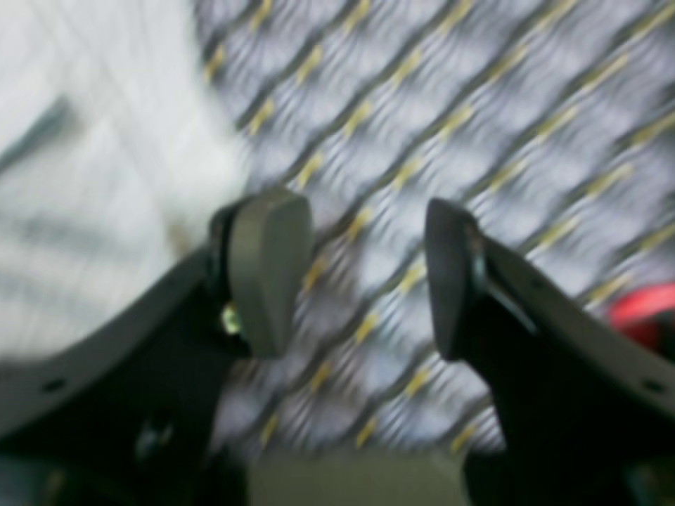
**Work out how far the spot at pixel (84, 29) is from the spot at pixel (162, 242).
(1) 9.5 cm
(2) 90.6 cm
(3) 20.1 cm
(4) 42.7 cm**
(1) 9.5 cm

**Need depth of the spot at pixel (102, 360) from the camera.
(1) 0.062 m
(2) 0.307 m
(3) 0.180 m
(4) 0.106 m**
(1) 0.062 m

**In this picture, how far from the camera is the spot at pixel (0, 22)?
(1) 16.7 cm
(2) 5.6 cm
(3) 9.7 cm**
(1) 16.7 cm

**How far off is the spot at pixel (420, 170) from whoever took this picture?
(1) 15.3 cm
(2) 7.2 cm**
(1) 15.3 cm

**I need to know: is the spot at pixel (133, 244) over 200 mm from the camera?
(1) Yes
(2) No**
(2) No

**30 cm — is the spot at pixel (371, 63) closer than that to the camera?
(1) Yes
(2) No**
(1) Yes

